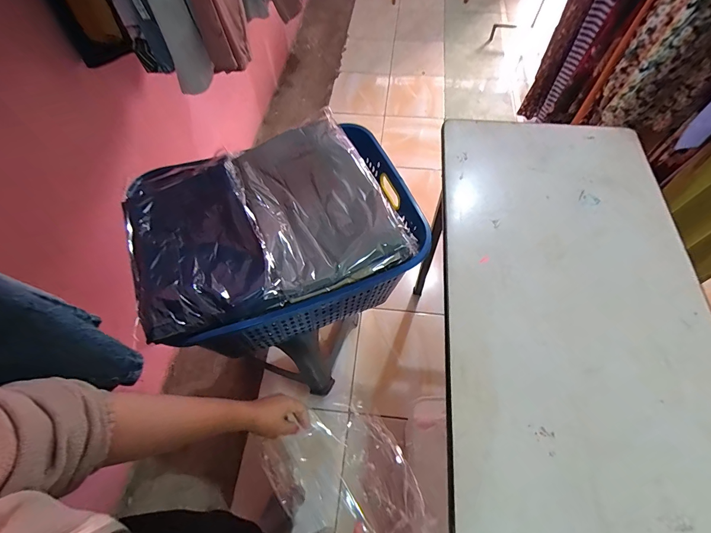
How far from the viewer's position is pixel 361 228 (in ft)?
2.07

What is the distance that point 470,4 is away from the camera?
2.25 metres

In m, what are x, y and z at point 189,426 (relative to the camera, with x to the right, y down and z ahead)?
(-0.211, 0.204, 0.437)

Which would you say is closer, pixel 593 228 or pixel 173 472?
pixel 593 228

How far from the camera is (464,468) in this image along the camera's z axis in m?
0.49

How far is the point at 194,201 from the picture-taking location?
2.152 ft

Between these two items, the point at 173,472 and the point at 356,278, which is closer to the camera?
the point at 356,278

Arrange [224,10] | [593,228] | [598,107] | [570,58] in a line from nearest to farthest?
[593,228] → [224,10] → [598,107] → [570,58]

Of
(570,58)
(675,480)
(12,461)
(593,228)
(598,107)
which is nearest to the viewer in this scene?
(12,461)

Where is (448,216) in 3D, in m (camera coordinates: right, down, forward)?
(0.189, -0.102, 0.698)

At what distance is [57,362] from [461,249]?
61.2 cm

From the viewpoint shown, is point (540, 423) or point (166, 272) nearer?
point (540, 423)

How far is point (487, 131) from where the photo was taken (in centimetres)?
81.1

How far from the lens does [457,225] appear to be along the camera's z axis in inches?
26.99

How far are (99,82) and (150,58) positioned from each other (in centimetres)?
13.3

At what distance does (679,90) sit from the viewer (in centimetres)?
87.1

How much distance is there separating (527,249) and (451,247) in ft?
0.47

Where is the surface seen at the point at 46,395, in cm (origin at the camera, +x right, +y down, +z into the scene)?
(-27.6, 11.6, 30.7)

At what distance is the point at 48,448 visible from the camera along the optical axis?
0.29m

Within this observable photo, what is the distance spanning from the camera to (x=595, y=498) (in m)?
0.47

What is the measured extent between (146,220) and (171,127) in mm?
563

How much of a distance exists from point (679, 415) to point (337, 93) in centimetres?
197.3

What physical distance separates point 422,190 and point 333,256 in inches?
47.15
